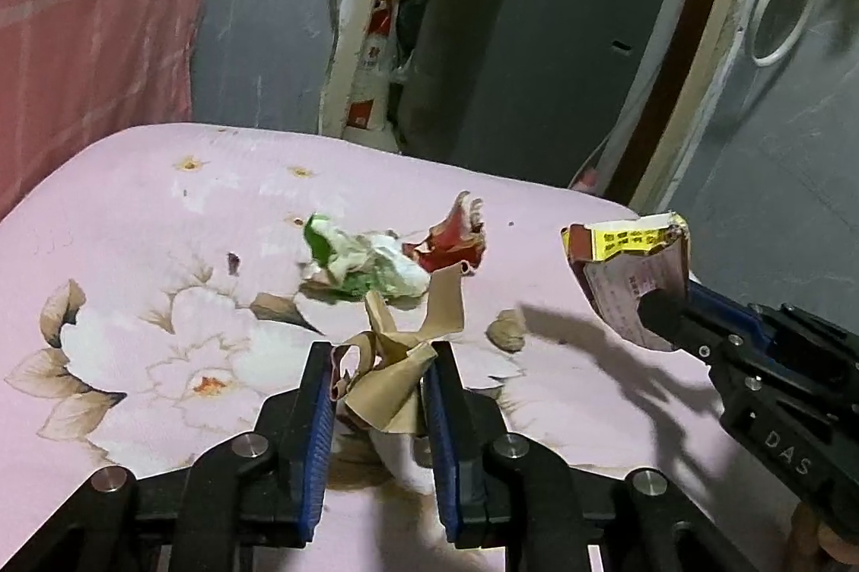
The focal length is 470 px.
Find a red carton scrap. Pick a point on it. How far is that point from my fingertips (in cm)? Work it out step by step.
Where the fingertips would meet: pixel (375, 358), depth: about 13.1 cm
Red carton scrap: pixel (453, 239), depth: about 23.0 cm
Forward = object depth - fingertip depth = 23.0 - 13.1 = 9.9 cm
Right of the fingertips: about 3.9 cm
Down from the fingertips: about -3.4 cm
Distance = sqrt(forward^2 + right^2 + down^2) = sqrt(9.9^2 + 3.9^2 + (-3.4)^2) = 11.2 cm
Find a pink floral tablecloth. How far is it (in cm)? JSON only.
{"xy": [107, 220], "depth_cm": 20.0}
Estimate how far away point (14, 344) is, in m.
0.132
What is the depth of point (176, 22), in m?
0.442
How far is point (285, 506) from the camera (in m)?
0.067
